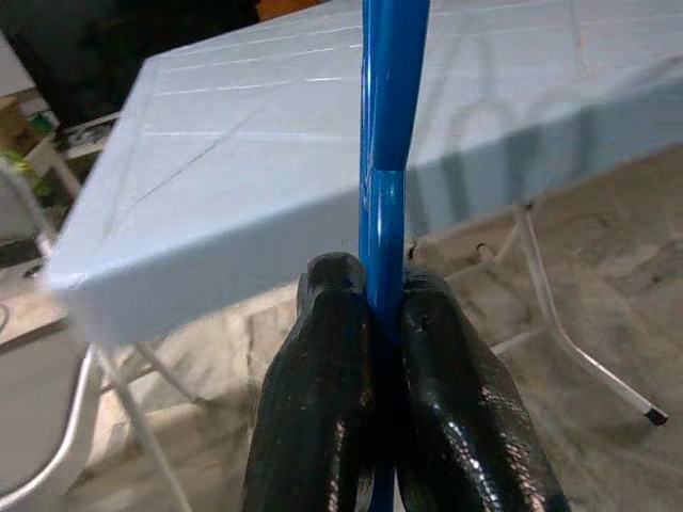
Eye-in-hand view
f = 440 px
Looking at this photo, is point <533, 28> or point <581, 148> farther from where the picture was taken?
Point <533, 28>
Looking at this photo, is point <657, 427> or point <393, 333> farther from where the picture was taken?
Point <657, 427>
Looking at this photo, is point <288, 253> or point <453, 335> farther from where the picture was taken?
Point <288, 253>
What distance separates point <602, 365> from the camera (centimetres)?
91.6 centimeters
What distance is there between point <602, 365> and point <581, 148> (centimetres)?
84.2 centimeters
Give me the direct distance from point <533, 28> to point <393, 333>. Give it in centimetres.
42.3 centimeters
